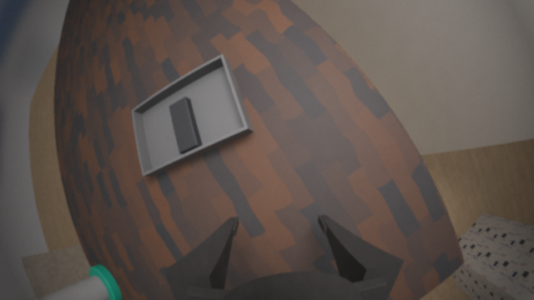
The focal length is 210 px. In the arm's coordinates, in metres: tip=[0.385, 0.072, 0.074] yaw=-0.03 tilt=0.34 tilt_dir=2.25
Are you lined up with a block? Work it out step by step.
Block: at (184, 126)
Spot straight below the gripper: (285, 209)
Offset right in the image ≈ -0.109 m
Offset up in the image ≈ 0.087 m
Image right, in the arm's axes = (cos(yaw), sin(yaw)) = (cos(-0.03), sin(-0.03)) = (1.000, -0.030)
Image up, in the arm's axes = (-sin(yaw), cos(yaw)) = (0.030, 1.000)
Move = offset right × image right + offset up × image up = -0.109 × (1.000, -0.030) + 0.087 × (0.030, 1.000) = (-0.106, 0.090) m
Target = tip + move = (0.385, 0.072) + (-0.106, 0.090) = (0.279, 0.162) m
Length of the move = √((-0.106)² + 0.090²) = 0.139 m
Lined up (within 0.02 m)? 0.139 ≥ 0.02, so no
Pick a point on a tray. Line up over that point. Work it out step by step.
Tray: at (207, 112)
Spot straight below the gripper: (285, 209)
Offset right in the image ≈ -0.088 m
Offset up in the image ≈ 0.103 m
Image right, in the arm's axes = (cos(yaw), sin(yaw)) = (cos(-0.03), sin(-0.03)) = (1.000, -0.030)
Image up, in the arm's axes = (-sin(yaw), cos(yaw)) = (0.030, 1.000)
Move = offset right × image right + offset up × image up = -0.088 × (1.000, -0.030) + 0.103 × (0.030, 1.000) = (-0.085, 0.106) m
Target = tip + move = (0.385, 0.072) + (-0.085, 0.106) = (0.300, 0.178) m
Length of the move = √((-0.085)² + 0.106²) = 0.136 m
Lined up before moving (within 0.02 m)? 0.136 ≥ 0.02, so no
